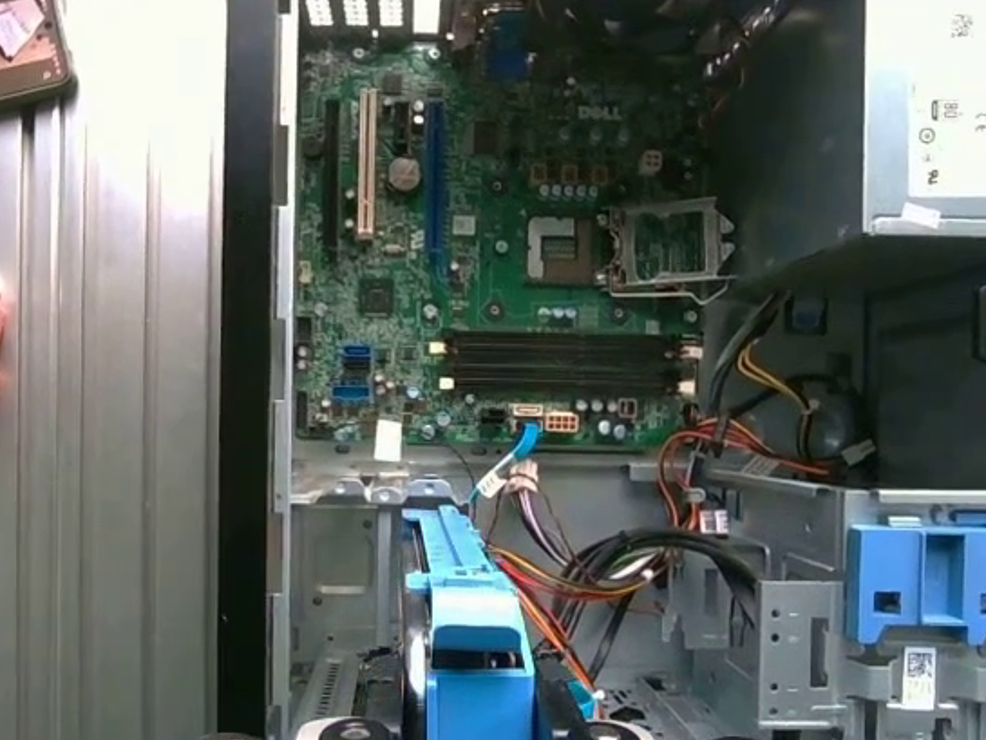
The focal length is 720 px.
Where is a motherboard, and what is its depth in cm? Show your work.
Position in the image: (511, 250)
Edge pixels: (504, 444), (517, 49)
Size in pixels = √((517 − 504)² + (444 − 49)²) = 395 px
Actual size ≈ 23.5 cm
Depth = focal length × actual size ÷ size in pixels = 720 × 23.5 ÷ 395 = 42.8 cm
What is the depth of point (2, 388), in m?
0.45
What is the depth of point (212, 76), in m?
0.45
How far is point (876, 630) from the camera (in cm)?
27.8
